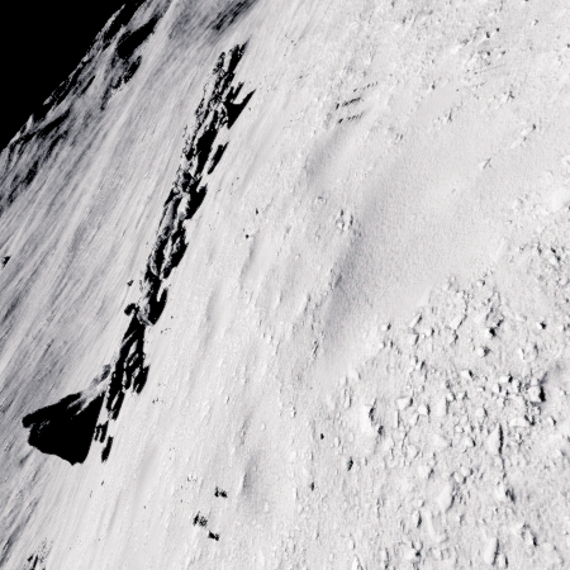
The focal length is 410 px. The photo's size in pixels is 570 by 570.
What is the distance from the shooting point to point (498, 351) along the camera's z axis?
148cm

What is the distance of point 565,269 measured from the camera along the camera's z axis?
1.40 metres

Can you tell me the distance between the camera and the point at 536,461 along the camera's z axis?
48.6 inches

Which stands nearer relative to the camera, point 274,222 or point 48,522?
point 274,222

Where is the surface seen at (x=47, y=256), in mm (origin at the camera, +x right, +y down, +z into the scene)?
(-32182, -3939, 53190)

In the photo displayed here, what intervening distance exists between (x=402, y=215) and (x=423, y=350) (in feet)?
2.88

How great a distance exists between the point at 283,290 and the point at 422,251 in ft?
4.63

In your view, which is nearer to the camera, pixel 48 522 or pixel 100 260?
pixel 48 522

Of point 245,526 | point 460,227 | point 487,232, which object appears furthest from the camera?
point 245,526

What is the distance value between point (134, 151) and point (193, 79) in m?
10.7

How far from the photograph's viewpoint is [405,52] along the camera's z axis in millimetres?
3248

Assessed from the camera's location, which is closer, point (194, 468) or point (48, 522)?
point (194, 468)

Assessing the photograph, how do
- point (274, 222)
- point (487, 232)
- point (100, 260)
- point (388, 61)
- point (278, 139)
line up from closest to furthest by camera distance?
point (487, 232), point (388, 61), point (274, 222), point (278, 139), point (100, 260)

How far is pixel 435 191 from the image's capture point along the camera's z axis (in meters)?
2.17

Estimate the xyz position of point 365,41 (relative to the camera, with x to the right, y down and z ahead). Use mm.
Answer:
(846, -2600, 4230)

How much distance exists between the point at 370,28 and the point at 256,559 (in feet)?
15.8

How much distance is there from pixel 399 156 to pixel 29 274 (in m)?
65.3

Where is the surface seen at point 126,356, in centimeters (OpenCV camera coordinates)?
(-403, 178, 1014)

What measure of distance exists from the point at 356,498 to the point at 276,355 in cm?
130

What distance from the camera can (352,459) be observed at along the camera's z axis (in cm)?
185

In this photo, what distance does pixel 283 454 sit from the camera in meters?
2.38

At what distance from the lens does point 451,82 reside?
2497 mm

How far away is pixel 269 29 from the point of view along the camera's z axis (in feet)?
42.1
